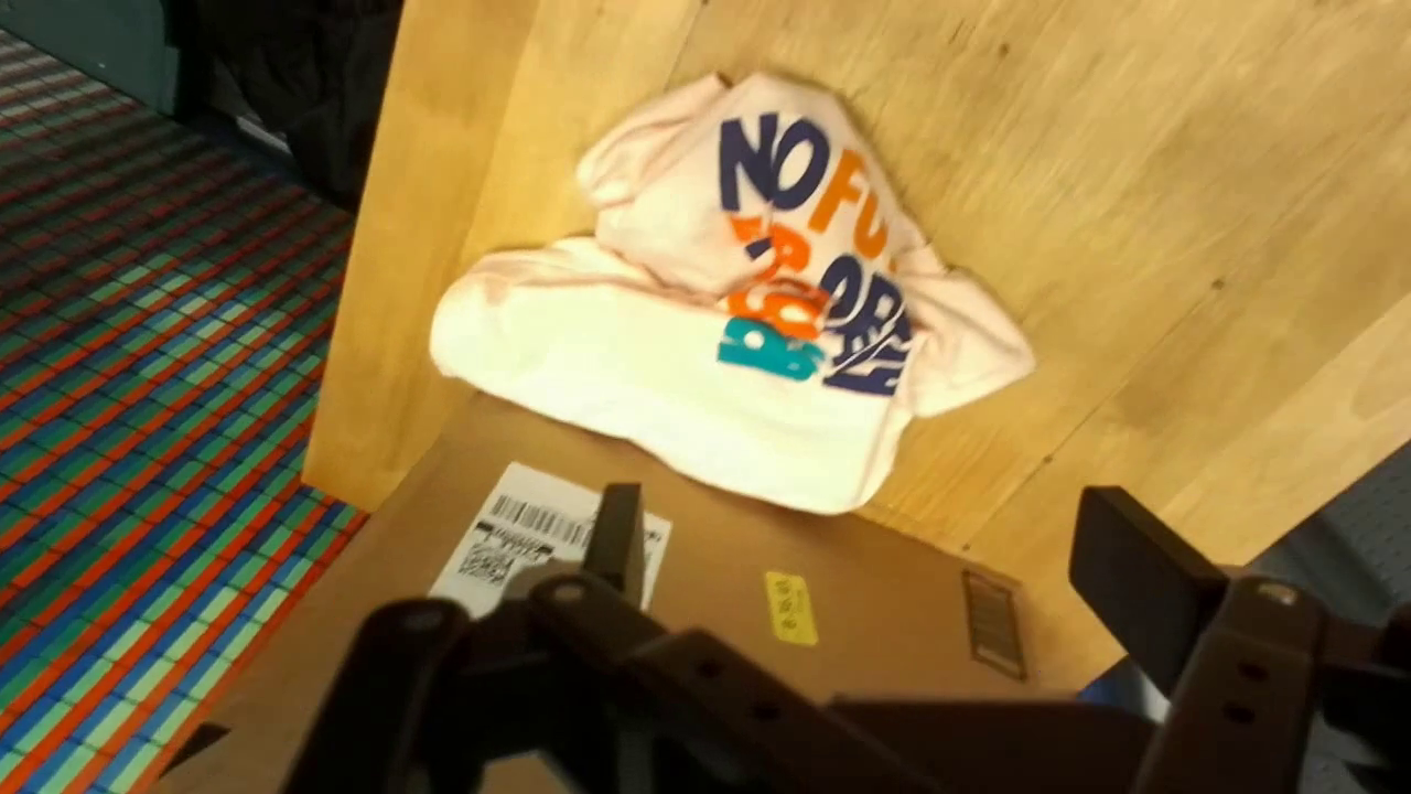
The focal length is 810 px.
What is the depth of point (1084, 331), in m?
0.464
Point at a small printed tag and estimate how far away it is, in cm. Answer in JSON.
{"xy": [790, 608], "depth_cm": 47.9}
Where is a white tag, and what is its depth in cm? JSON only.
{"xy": [531, 527], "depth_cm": 44.2}
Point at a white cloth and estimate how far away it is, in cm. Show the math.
Pixel: (746, 332)
Endpoints: (580, 163), (856, 507)
Apparent span = √((856 − 580)² + (507 − 163)²) = 441 px
True span ≈ 26.9 cm
Distance from the camera = focal length × true span ÷ apparent span = 810 × 26.9 ÷ 441 = 49.4 cm
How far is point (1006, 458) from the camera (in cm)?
52.4
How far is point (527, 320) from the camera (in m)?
0.472
